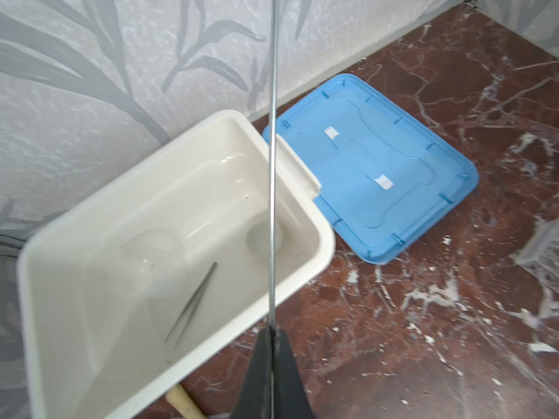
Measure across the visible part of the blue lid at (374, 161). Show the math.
Physical size ≈ 34.1 cm
Edge pixels: (314, 90), (429, 227)
Apparent size = √((429 − 314)² + (227 − 90)²) = 179 px
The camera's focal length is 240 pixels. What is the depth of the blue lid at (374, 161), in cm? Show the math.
Depth = focal length × physical size / apparent size = 240 × 34.1 / 179 = 45.7 cm
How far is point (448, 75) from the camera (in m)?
0.486
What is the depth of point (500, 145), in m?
0.415
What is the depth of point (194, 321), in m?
0.391
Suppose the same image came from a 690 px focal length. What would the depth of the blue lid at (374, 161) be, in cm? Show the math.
Depth = focal length × physical size / apparent size = 690 × 34.1 / 179 = 131.4 cm
